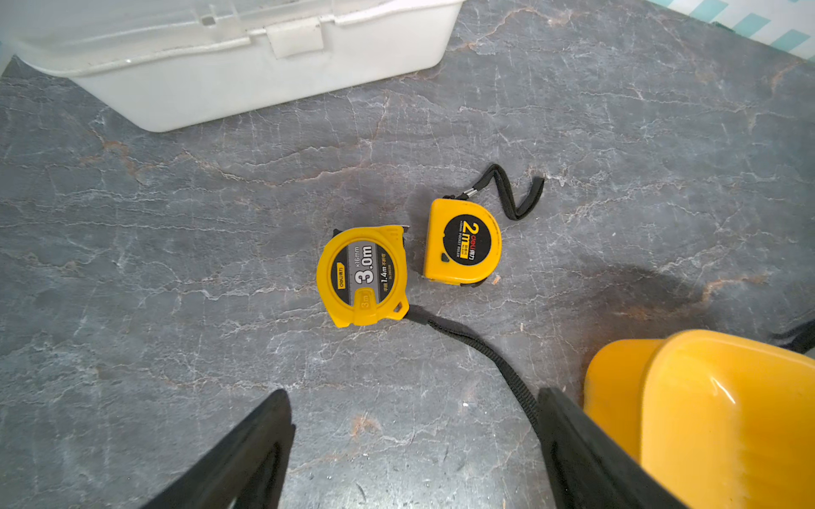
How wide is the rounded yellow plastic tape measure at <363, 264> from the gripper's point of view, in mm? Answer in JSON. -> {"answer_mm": 57}
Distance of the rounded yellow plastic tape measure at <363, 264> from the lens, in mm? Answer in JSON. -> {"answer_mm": 182}
